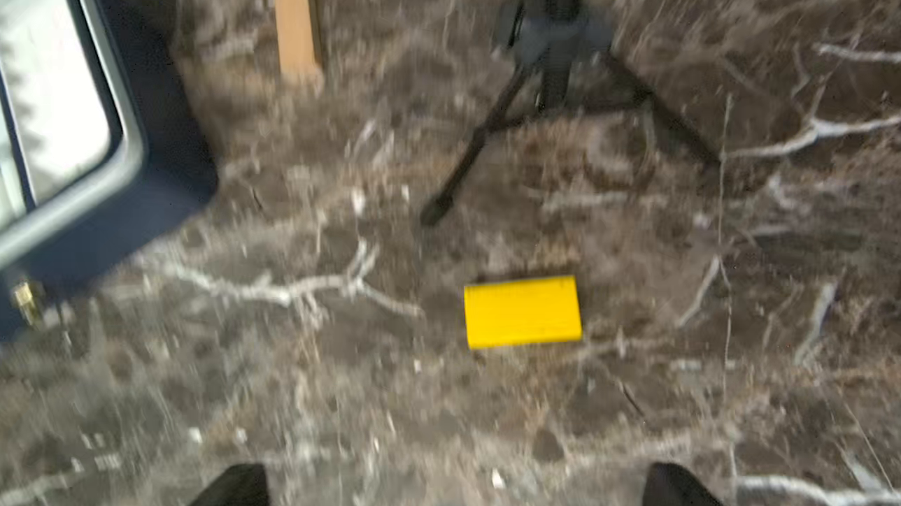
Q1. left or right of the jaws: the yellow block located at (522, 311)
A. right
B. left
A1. A

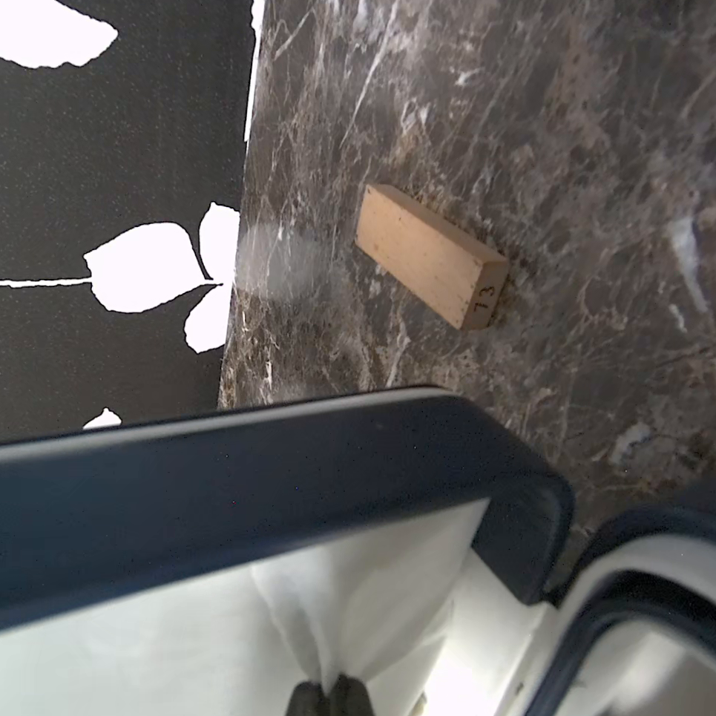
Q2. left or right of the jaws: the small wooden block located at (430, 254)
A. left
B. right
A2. B

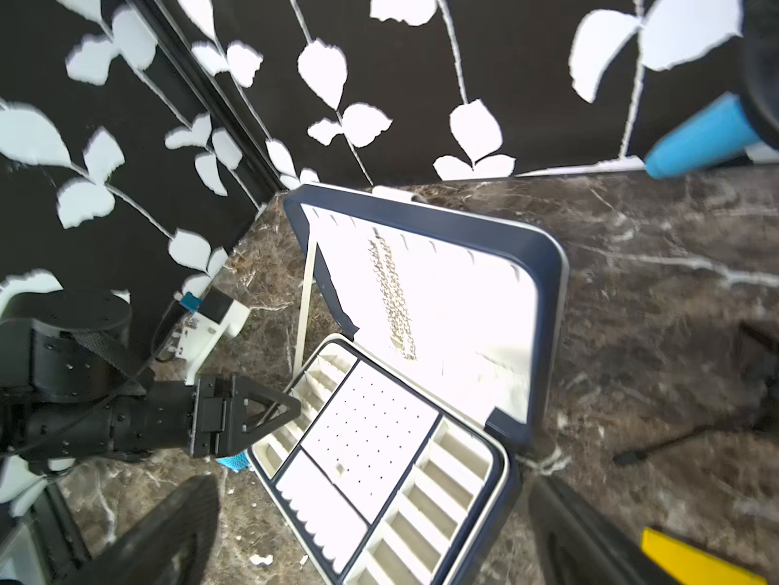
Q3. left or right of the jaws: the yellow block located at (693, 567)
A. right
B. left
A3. A

